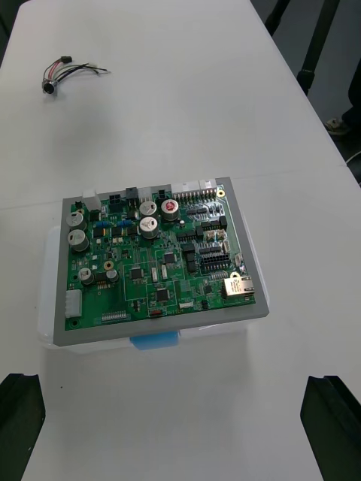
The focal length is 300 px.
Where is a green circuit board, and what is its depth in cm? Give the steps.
Location: (192, 261)
Endpoints: (68, 265), (240, 247)
Size in pixels = √((240 - 68)² + (265 - 247)²) = 173 px
Real size ≈ 16.9 cm
Distance = focal length · real size / size in pixels = 300 · 16.9 / 173 = 29.3 cm
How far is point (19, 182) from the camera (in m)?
0.542
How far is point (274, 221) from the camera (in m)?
0.472
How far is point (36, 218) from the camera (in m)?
0.496
